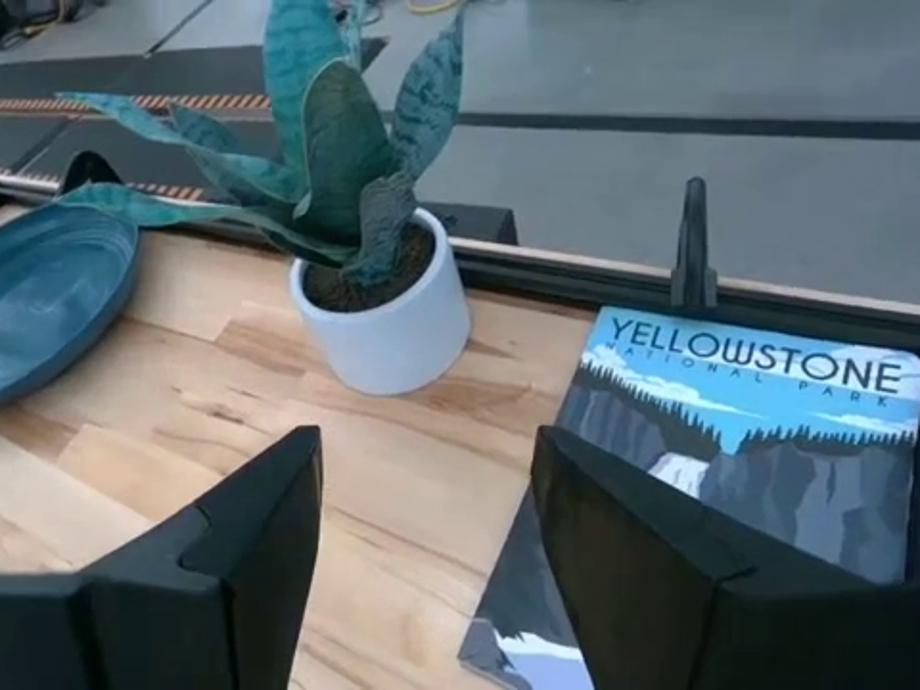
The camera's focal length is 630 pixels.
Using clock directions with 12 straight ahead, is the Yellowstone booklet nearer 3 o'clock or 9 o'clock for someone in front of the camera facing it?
9 o'clock

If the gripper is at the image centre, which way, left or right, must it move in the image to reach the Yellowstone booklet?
right

